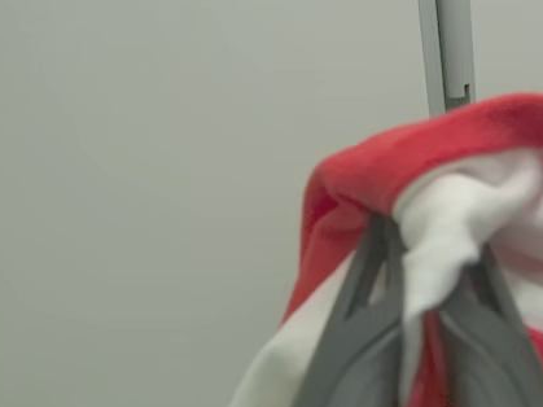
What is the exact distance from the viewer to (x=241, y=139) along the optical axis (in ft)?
2.185

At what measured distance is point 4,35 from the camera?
0.564 m

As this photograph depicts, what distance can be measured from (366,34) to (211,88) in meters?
0.182

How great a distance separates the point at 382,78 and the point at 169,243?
0.291 metres

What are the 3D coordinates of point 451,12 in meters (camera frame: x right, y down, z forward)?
(0.216, -0.234, 0.738)

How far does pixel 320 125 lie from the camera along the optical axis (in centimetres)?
69.7

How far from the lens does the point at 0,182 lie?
23.27 inches

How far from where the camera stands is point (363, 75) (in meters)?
0.704

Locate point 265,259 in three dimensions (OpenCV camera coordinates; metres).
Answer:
(-0.004, 0.061, 0.712)

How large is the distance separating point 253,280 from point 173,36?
0.867ft

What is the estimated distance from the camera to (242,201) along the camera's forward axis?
0.685 meters

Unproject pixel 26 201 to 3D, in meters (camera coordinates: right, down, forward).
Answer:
(-0.200, -0.003, 0.602)

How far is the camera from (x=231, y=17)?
0.631 meters

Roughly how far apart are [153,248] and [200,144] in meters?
0.109

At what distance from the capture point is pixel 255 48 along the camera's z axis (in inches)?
25.49

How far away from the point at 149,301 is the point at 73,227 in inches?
4.09

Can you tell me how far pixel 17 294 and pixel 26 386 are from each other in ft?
0.291

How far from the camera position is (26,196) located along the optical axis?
601 mm
